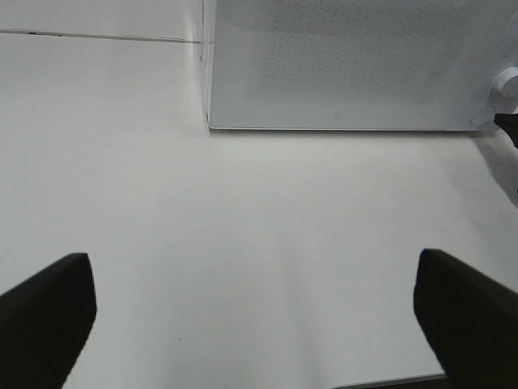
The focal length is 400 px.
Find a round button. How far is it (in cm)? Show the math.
Location: (506, 85)
Endpoints: (506, 69), (506, 96)
Apparent size = 96 - 69 = 27 px
Actual size ~ 3.6 cm
Distance = focal length * actual size / apparent size = 400 * 3.6 / 27 = 53.3 cm
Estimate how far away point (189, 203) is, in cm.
44.9
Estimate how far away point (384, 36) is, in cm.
44.4
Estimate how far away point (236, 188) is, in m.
0.471
